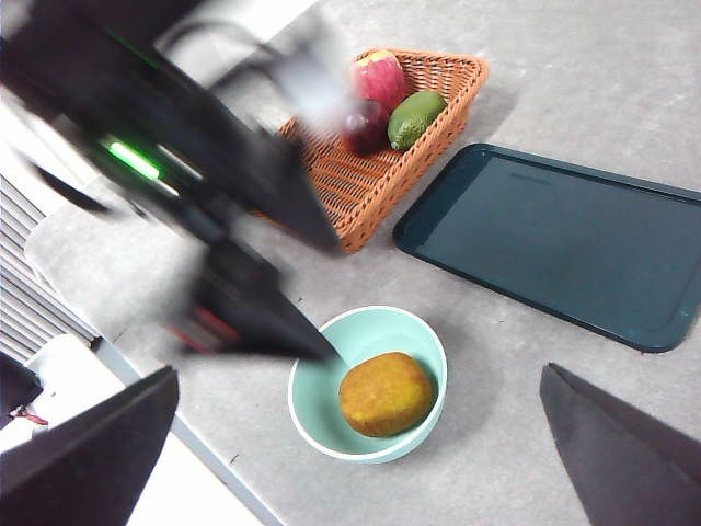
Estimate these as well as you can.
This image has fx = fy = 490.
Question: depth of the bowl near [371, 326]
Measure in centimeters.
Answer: 41.9 centimeters

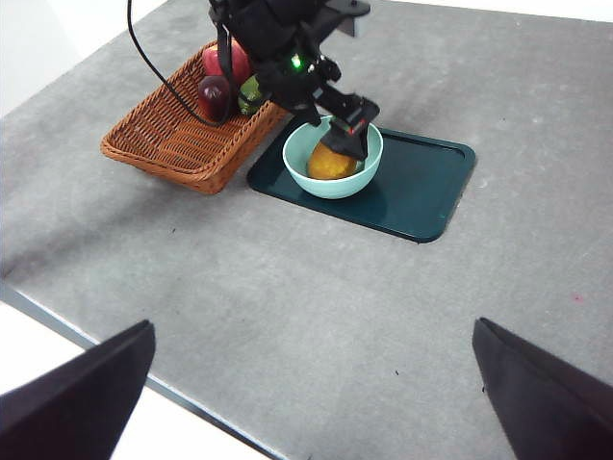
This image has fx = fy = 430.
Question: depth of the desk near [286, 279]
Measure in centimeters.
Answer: 48.0 centimeters

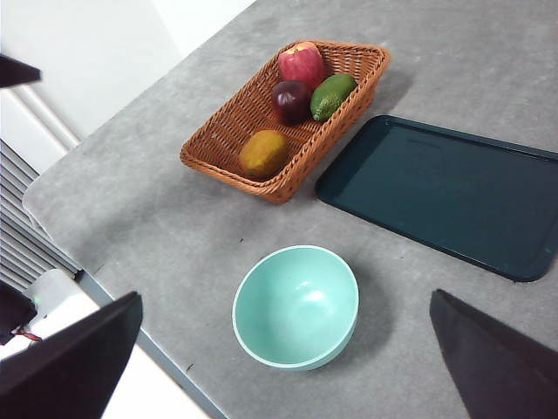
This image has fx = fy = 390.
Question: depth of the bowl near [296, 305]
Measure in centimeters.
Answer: 41.2 centimeters

